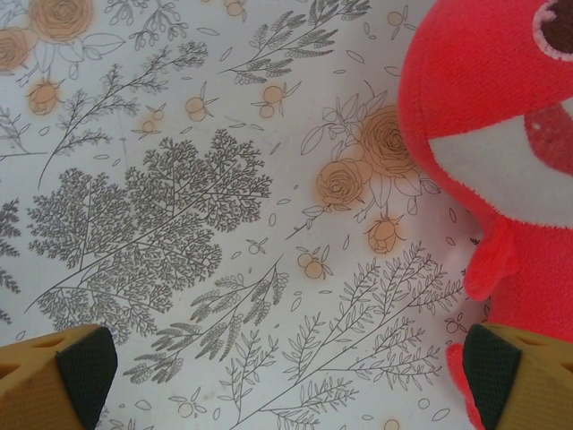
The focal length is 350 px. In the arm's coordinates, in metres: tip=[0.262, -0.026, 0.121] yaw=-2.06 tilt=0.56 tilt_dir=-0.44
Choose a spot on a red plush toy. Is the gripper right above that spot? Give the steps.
Red plush toy: at (486, 98)
Spot straight below the gripper: (295, 292)
Gap right in the picture ≈ 0.070 m
Gap up in the picture ≈ 0.078 m
Picture right, in the arm's axes = (cos(yaw), sin(yaw)) = (cos(-2.06), sin(-2.06)) = (-0.470, -0.883)
Picture up, in the arm's axes = (-sin(yaw), cos(yaw)) = (0.883, -0.470)
Move = gap right × picture right + gap up × picture up = 0.070 × (-0.470, -0.883) + 0.078 × (0.883, -0.470) = (0.036, -0.098) m
Target = tip + move = (0.262, -0.026) + (0.036, -0.098) = (0.298, -0.124) m
Distance to move = √(0.036² + (-0.098)²) = 0.104 m
Lined up (within 0.02 m)? 0.104 ≥ 0.02, so no
